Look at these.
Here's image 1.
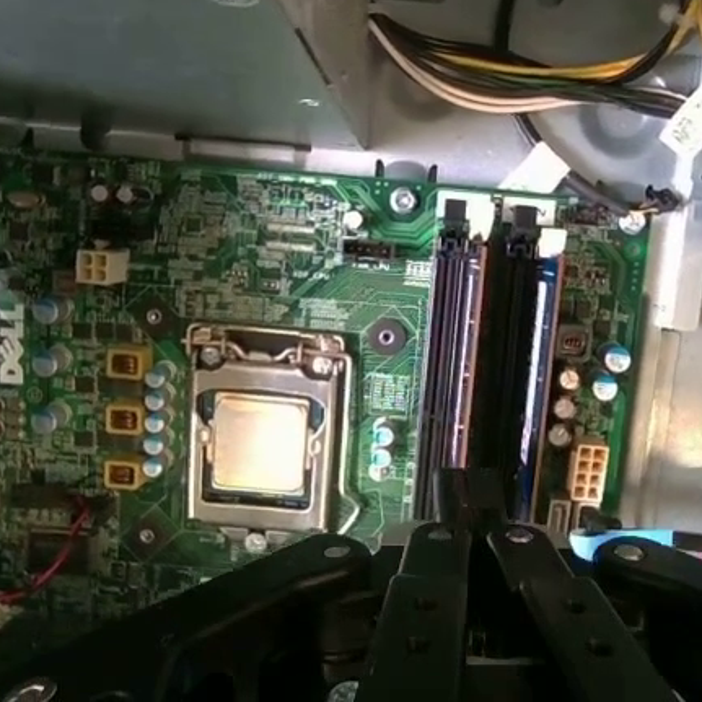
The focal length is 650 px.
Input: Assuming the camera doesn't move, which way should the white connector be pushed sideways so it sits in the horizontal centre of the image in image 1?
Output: Right
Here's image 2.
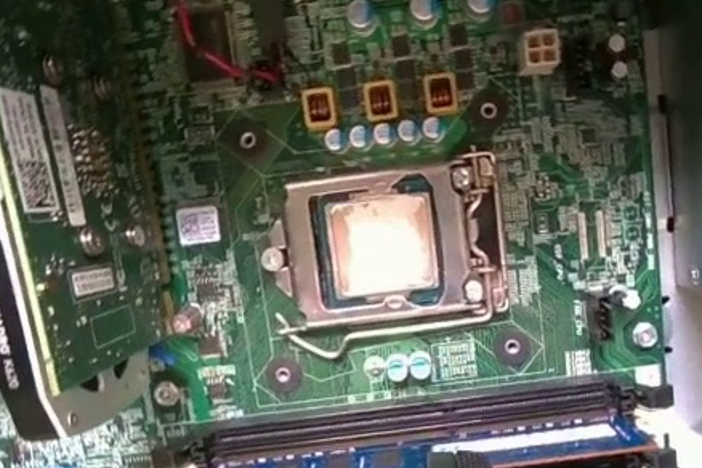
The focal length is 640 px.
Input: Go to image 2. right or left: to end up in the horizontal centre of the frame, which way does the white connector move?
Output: Left
